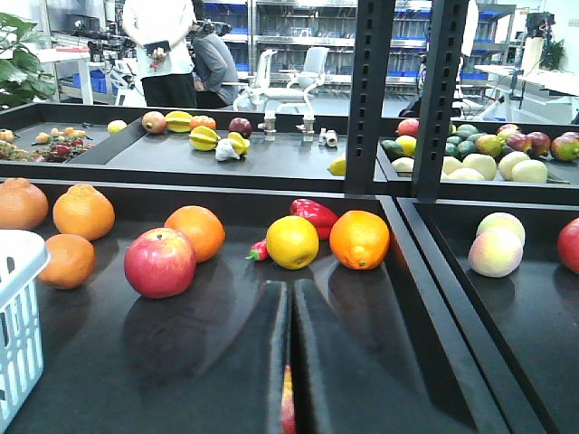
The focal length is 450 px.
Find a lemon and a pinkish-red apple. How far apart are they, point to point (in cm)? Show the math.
Lemon: at (293, 241), depth ≈ 67.6 cm
Pinkish-red apple: at (160, 262), depth ≈ 58.7 cm
Difference across the image ≈ 17.6 cm
Depth difference = 67.6 - 58.7 = 8.9 cm
Distance = sqrt(difference across the image^2 + depth difference^2) = sqrt(17.6^2 + 8.9^2) = 19.7 cm
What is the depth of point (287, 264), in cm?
69.2
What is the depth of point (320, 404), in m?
0.07
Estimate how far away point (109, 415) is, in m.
0.44
